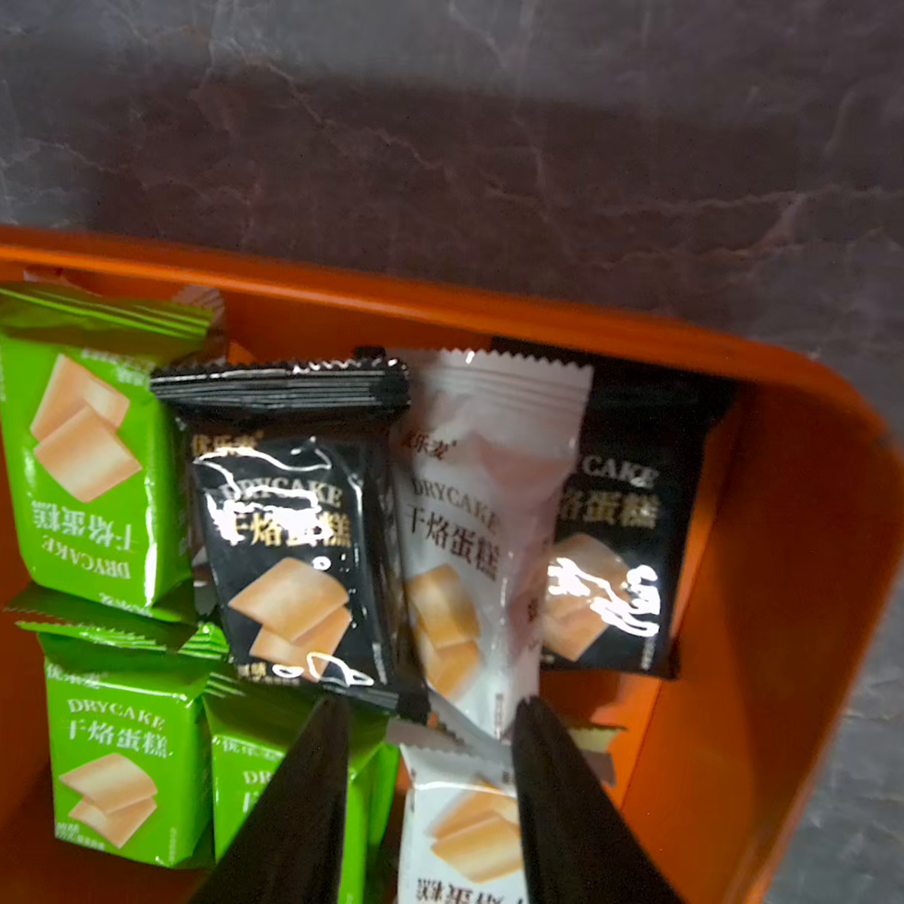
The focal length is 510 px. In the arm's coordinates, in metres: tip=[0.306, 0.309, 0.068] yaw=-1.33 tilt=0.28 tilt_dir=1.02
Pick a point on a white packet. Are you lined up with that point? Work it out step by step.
White packet: pixel (486, 438)
Where the gripper would land: (446, 653)
Gap right in the image: about 0.007 m
Gap up in the image: about 0.048 m
Image right, in the arm's axes = (cos(yaw), sin(yaw)) = (cos(-1.33), sin(-1.33)) = (0.238, -0.971)
Image up, in the arm's axes = (-sin(yaw), cos(yaw)) = (0.971, 0.238)
Move = gap right * image right + gap up * image up = 0.007 * (0.238, -0.971) + 0.048 * (0.971, 0.238) = (0.048, 0.005) m
Goal = tip + move = (0.306, 0.309) + (0.048, 0.005) = (0.354, 0.314) m
Length of the move = sqrt(0.048^2 + 0.005^2) = 0.048 m
Lined up (within 0.02 m)? 0.048 >= 0.02, so no
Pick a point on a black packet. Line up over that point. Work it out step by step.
Black packet: pixel (285, 428)
Where the gripper would land: (446, 653)
Gap right in the image: about -0.036 m
Gap up in the image: about 0.048 m
Image right, in the arm's axes = (cos(yaw), sin(yaw)) = (cos(-1.33), sin(-1.33)) = (0.238, -0.971)
Image up, in the arm's axes = (-sin(yaw), cos(yaw)) = (0.971, 0.238)
Move = gap right * image right + gap up * image up = -0.036 * (0.238, -0.971) + 0.048 * (0.971, 0.238) = (0.038, 0.046) m
Goal = tip + move = (0.306, 0.309) + (0.038, 0.046) = (0.344, 0.355) m
Length of the move = sqrt(0.038^2 + 0.046^2) = 0.060 m
Already lined up (within 0.02 m)? 0.060 >= 0.02, so no
